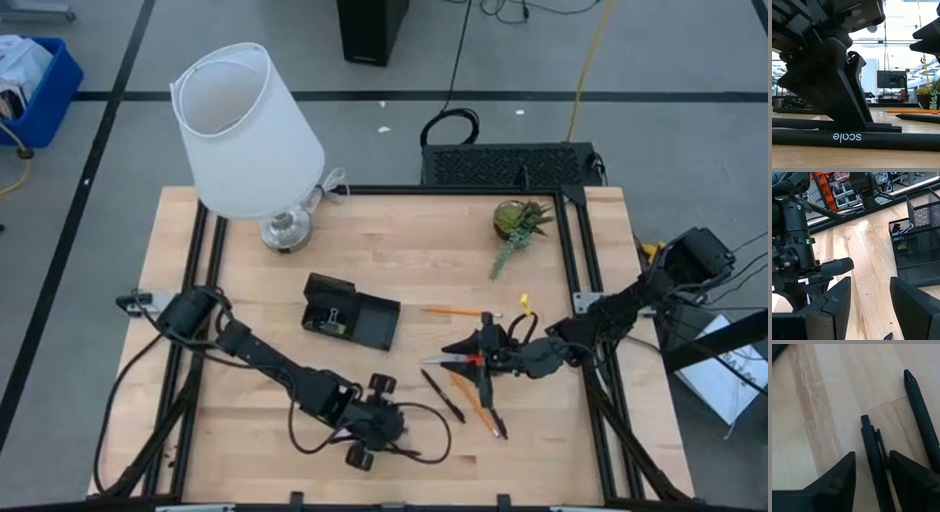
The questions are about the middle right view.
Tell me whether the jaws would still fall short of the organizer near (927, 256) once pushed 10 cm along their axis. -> yep
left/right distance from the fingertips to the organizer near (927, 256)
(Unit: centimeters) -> right by 13.6 cm
